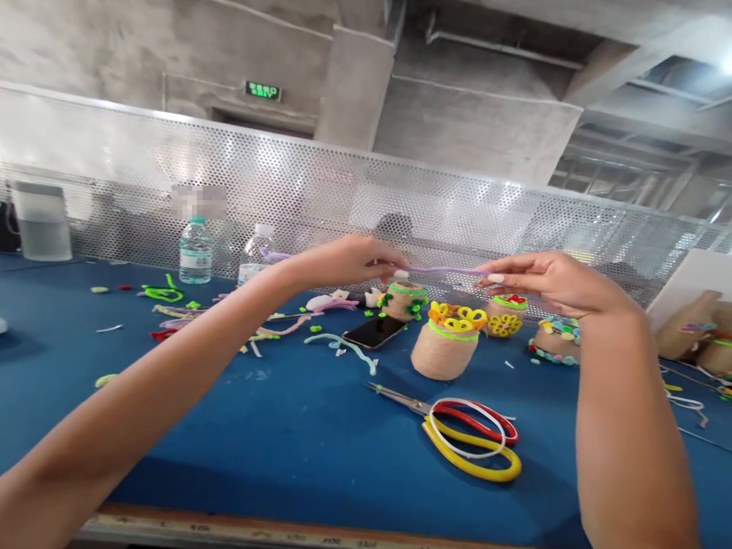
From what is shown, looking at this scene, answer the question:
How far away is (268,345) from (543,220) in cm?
76.8

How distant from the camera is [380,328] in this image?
0.662 m

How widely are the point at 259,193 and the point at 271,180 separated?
5.4cm

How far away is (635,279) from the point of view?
710 mm

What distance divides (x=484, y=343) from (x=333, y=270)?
51.7 centimetres

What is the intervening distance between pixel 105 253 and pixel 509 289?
3.236ft

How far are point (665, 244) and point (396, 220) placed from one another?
0.759m

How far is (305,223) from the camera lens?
0.710 m

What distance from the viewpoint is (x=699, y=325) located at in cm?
62.2

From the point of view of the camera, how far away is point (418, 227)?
0.696 metres

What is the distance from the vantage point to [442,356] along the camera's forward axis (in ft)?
1.206

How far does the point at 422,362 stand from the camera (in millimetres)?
392

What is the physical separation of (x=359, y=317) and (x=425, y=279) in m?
0.275

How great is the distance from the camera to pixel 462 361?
14.94 inches

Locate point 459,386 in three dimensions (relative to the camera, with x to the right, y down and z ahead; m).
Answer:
(0.149, 0.236, 0.388)

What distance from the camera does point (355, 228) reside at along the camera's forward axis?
0.699 meters

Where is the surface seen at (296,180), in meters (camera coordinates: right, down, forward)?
(-0.174, -0.316, 0.682)

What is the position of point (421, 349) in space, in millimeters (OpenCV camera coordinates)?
(90, 161, 404)
